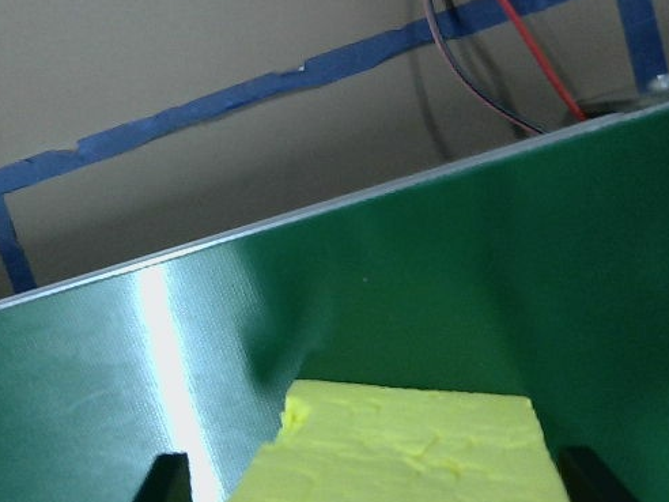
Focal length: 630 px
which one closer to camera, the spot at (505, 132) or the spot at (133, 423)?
the spot at (133, 423)
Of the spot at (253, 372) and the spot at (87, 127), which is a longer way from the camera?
the spot at (87, 127)
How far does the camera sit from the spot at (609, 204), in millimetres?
140mm
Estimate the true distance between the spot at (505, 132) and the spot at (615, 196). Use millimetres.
74mm
